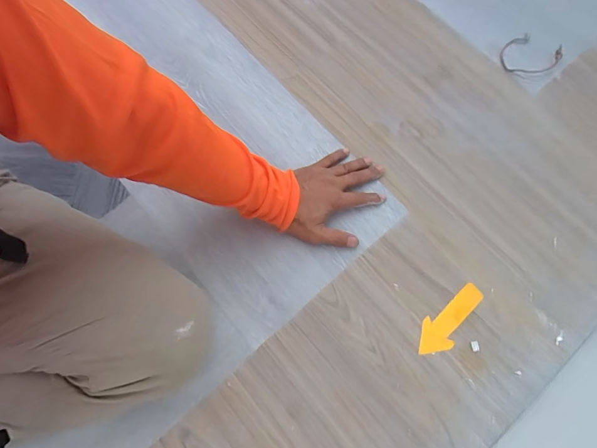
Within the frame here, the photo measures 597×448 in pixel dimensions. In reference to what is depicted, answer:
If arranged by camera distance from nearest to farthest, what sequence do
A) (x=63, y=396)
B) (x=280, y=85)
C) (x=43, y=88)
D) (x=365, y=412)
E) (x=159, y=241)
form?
(x=43, y=88) → (x=63, y=396) → (x=365, y=412) → (x=159, y=241) → (x=280, y=85)

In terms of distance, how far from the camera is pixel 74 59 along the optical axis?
248mm

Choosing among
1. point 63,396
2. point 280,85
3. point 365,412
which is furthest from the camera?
point 280,85

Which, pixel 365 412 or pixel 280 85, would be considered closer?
pixel 365 412

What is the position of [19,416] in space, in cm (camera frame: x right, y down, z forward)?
(-29.1, 20.1, 37.6)

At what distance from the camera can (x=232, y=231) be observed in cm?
54.3

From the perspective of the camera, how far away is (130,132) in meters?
0.313

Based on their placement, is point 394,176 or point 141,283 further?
point 394,176

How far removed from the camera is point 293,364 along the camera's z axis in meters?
0.494

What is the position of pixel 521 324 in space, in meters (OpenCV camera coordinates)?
(0.309, 0.139, 0.499)

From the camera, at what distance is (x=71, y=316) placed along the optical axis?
1.186 ft

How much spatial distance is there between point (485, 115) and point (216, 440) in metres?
0.629

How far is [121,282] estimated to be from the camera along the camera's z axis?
1.256ft

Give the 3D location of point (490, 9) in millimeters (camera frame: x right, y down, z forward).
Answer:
(386, -431, 724)

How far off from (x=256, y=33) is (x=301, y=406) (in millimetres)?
605

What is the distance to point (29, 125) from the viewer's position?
0.810ft

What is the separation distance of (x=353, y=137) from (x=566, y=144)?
33.8 cm

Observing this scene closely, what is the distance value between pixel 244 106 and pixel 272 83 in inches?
2.59

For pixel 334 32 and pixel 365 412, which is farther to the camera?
pixel 334 32

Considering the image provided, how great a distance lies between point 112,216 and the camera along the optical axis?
544 mm

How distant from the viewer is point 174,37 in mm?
640

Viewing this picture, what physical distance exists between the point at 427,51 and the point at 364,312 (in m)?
0.457

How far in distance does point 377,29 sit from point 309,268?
0.445 meters
